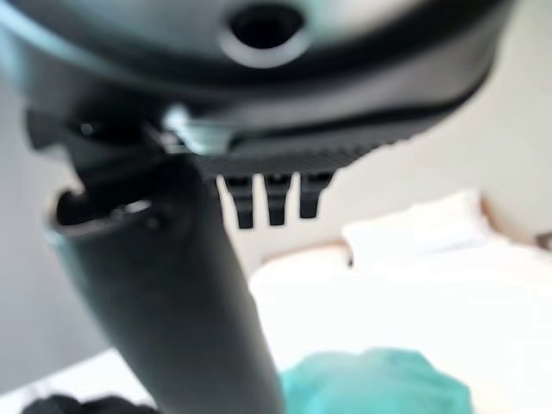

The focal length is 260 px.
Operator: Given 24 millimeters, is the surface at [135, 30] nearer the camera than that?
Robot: Nope.
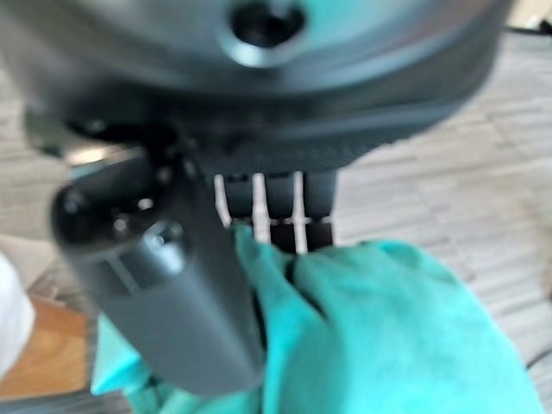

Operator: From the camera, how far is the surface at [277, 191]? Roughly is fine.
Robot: 130 millimeters.
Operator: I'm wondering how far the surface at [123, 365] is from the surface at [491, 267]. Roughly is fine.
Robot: 945 millimeters.
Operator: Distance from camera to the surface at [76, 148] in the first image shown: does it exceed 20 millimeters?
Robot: Yep.
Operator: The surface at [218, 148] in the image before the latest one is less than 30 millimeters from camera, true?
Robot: Nope.
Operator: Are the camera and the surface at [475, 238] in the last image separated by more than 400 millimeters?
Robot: Yep.
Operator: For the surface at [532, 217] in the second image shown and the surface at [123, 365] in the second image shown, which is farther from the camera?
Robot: The surface at [532, 217] in the second image shown.
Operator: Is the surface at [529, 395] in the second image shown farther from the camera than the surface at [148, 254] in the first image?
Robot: Yep.
